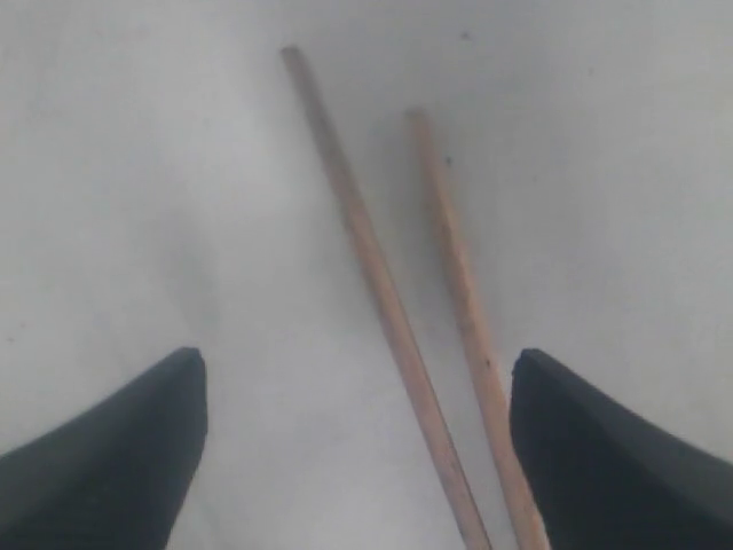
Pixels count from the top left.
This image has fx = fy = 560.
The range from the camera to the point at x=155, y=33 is 133 mm.
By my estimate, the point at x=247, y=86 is 135 mm from the camera.
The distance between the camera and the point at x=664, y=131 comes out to 137 mm.
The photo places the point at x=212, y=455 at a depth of 157 mm.
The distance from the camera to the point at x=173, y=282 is 146 mm.
